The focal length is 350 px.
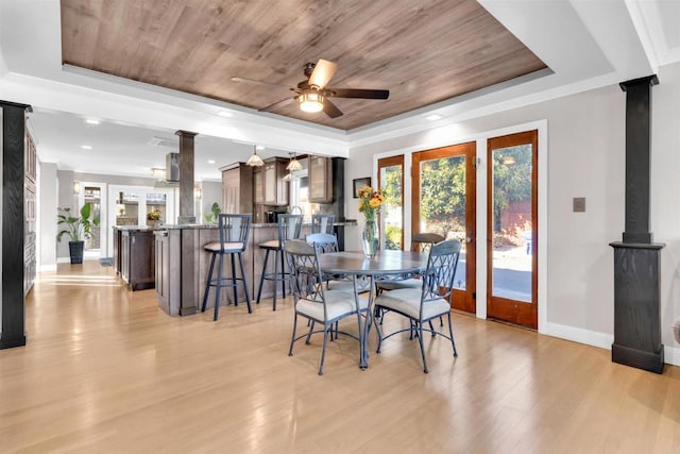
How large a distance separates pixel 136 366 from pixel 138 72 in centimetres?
246

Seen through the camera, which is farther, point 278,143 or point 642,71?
point 278,143

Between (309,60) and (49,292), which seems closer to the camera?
(309,60)

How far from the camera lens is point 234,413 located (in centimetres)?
197

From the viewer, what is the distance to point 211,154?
693cm

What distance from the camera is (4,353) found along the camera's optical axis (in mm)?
2787

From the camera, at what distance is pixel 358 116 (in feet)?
14.7

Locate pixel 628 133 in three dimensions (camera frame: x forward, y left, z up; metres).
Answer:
(2.73, -2.26, 0.73)

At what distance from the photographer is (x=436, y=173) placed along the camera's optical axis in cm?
432

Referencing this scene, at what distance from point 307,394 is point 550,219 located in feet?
8.83

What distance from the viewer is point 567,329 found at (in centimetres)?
318

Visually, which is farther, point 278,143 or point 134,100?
point 278,143

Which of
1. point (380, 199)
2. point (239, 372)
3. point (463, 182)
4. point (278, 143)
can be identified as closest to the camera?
point (239, 372)

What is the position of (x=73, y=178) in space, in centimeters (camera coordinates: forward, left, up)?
(868, 663, 122)

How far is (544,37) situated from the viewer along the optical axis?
223 centimetres

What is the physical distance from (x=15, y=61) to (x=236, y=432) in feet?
10.2

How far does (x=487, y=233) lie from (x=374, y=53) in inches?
86.7

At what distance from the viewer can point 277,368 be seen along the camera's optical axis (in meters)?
2.55

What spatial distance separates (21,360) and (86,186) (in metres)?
7.97

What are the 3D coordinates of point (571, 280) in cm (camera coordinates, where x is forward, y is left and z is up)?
(317, -210, -48)

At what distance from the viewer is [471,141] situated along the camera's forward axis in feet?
12.9

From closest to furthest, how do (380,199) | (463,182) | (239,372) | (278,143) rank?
1. (239,372)
2. (380,199)
3. (463,182)
4. (278,143)

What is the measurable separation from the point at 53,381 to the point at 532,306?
3.97 meters
